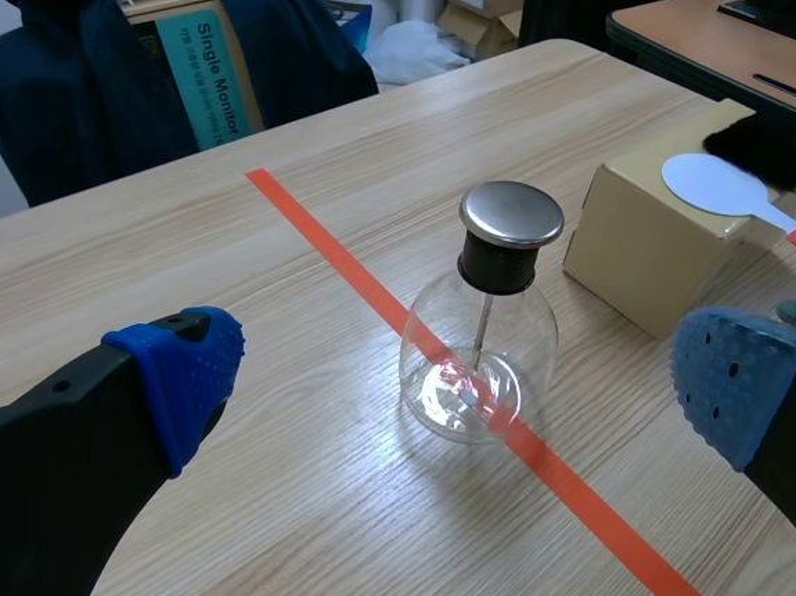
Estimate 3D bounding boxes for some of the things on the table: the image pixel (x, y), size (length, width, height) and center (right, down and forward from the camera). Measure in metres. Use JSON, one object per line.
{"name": "clear glass bottle", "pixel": [479, 343], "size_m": [0.083, 0.058, 0.153], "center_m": [0.045, 0.020, 0.301]}

